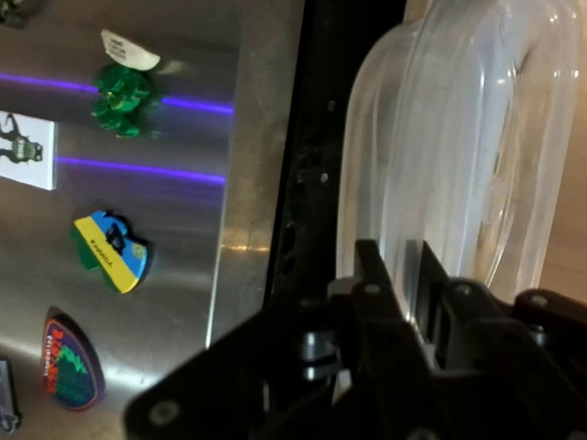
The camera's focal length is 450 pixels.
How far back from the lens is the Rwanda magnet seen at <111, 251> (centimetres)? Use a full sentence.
The Rwanda magnet seen at <111, 251> is at a depth of 31.8 centimetres.
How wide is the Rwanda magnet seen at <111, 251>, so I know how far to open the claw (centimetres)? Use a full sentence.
For the Rwanda magnet seen at <111, 251>, the width is 6.4 centimetres.
